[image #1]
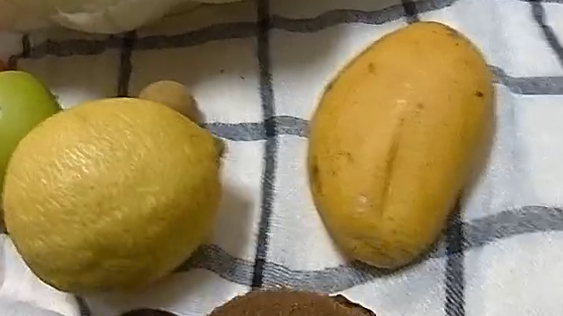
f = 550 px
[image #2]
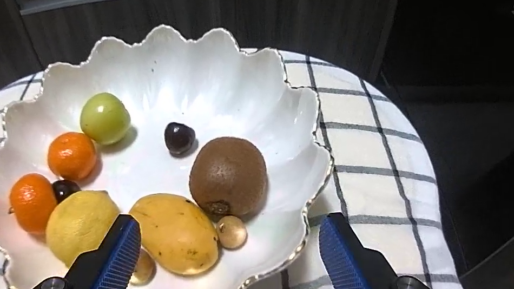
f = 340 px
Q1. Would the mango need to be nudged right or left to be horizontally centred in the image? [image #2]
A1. right

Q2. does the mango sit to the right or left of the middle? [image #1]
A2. right

